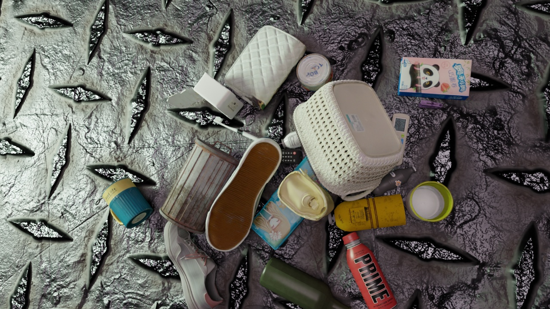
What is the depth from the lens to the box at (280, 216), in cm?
94.3
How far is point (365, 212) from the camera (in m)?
0.85
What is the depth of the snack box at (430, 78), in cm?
91.7
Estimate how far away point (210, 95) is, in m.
0.95
